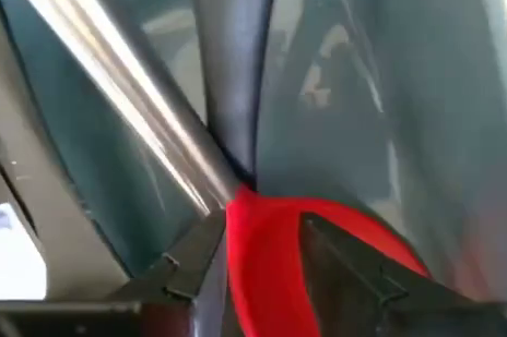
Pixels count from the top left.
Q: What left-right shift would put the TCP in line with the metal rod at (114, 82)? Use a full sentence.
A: The left/right gap between the gripper fingers and the metal rod at (114, 82) measures 4.2 cm left.
